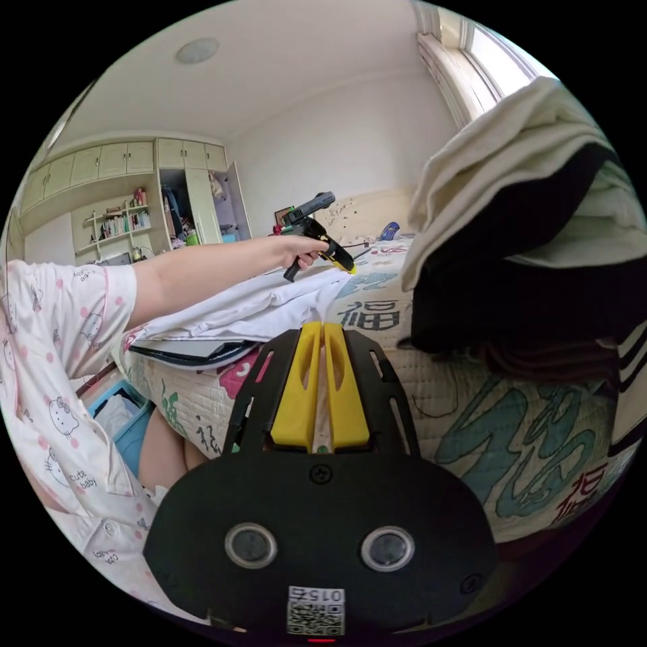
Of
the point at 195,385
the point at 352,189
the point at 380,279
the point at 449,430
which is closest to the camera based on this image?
the point at 449,430

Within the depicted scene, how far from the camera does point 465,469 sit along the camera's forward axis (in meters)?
0.10

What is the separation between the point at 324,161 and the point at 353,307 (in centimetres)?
333.8

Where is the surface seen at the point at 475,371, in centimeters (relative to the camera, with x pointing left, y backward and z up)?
(-14.2, -14.4, -4.0)

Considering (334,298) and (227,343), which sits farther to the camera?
(334,298)

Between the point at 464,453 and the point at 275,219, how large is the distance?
12.587 feet

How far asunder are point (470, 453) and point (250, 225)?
425.2cm

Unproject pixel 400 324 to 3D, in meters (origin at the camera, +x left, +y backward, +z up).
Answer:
(-0.103, -0.247, 0.006)

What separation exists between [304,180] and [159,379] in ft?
11.41

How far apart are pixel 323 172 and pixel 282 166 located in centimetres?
81.4

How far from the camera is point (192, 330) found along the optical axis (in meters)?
0.36

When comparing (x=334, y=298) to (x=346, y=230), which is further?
(x=346, y=230)

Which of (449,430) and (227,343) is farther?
(227,343)

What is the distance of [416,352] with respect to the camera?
7.57 inches

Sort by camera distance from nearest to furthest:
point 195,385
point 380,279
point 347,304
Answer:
point 195,385
point 347,304
point 380,279

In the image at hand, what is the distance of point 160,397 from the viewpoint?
1.071 ft

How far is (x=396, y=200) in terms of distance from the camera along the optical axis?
7.543 ft

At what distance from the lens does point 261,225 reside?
328.8cm

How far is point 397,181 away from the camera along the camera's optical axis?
217.2 cm

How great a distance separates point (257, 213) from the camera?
10.519ft

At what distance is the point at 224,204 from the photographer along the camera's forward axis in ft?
10.40

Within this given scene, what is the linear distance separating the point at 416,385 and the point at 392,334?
85mm

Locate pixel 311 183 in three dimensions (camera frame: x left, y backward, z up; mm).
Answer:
(231, -2636, 2411)
